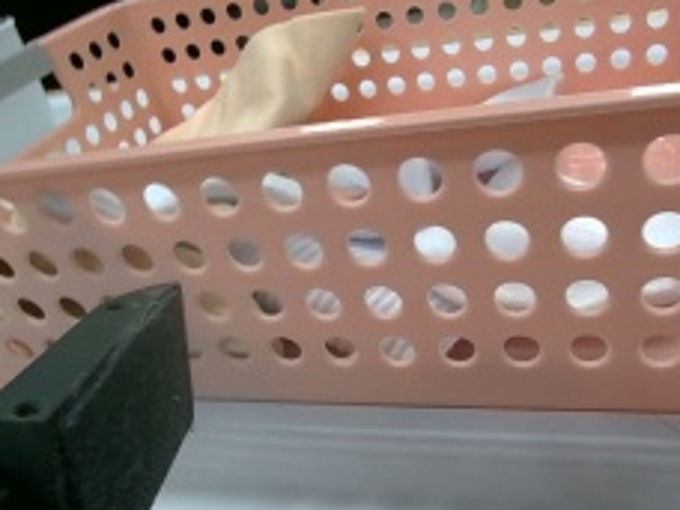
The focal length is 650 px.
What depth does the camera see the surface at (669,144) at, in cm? 11.0cm
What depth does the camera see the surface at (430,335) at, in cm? 15.2cm
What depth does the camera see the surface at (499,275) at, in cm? 13.5cm
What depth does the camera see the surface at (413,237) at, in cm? 13.6cm
